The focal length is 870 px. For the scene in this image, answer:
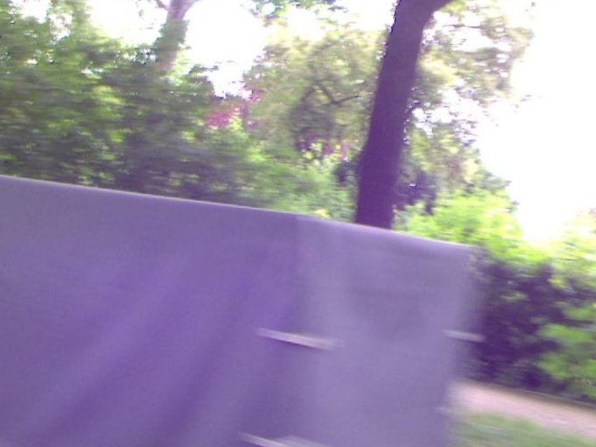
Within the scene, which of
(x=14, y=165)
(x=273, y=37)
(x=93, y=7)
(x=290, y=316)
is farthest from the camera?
(x=273, y=37)

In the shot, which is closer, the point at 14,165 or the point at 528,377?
the point at 14,165

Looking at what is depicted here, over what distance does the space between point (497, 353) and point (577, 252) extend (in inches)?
63.8

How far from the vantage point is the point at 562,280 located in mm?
10512

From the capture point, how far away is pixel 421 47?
7163mm

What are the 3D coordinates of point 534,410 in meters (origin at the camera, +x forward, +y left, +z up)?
(9.08, -2.53, -1.91)

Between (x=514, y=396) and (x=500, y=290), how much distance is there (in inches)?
71.2

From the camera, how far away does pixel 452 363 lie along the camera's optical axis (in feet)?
10.2

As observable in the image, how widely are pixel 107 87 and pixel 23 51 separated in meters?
1.78

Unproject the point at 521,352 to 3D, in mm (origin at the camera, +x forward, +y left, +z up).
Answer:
(11525, -3024, -1668)

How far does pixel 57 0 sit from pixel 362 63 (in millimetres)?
6265

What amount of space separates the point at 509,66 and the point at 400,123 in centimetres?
1182

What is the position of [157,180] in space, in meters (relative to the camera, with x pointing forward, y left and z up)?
(6.51, 1.02, 0.30)

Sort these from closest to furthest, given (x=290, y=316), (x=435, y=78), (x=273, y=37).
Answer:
(x=290, y=316), (x=435, y=78), (x=273, y=37)

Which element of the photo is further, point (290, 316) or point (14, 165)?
point (14, 165)

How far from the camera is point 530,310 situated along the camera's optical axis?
1071 cm

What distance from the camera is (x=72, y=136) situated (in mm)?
7953

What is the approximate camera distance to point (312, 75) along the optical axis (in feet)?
60.2

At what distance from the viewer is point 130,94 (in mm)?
7633

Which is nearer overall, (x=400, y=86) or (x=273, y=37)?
(x=400, y=86)

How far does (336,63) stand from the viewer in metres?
17.0

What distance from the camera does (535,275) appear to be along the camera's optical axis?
35.8ft

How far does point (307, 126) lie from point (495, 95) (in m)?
3.85
